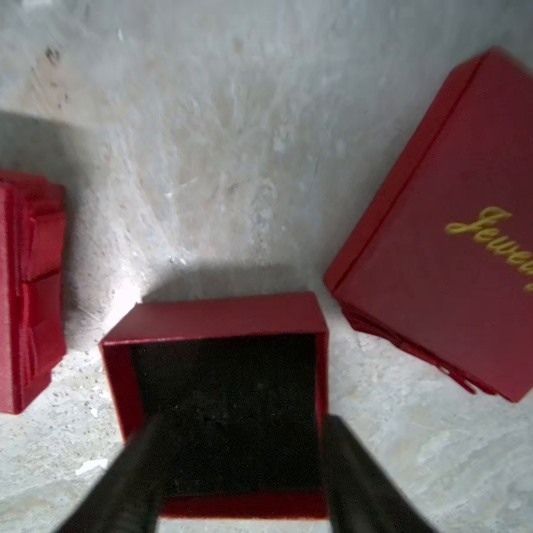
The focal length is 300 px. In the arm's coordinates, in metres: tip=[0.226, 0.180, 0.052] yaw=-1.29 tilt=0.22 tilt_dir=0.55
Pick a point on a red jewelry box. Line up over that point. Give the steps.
Red jewelry box: pixel (503, 236)
Going straight down, the gripper lands at: (244, 352)
Offset right in the image: about 0.087 m
Offset up in the image: about 0.057 m
Image right, in the arm's axes = (cos(yaw), sin(yaw)) = (cos(-1.29), sin(-1.29)) = (0.277, -0.961)
Image up, in the arm's axes = (-sin(yaw), cos(yaw)) = (0.961, 0.277)
Move = offset right * image right + offset up * image up = 0.087 * (0.277, -0.961) + 0.057 * (0.961, 0.277) = (0.079, -0.068) m
Target = tip + move = (0.226, 0.180) + (0.079, -0.068) = (0.305, 0.112) m
Length of the move = sqrt(0.079^2 + (-0.068)^2) = 0.104 m
Lined up to begin with (within 0.02 m)? 0.104 >= 0.02, so no
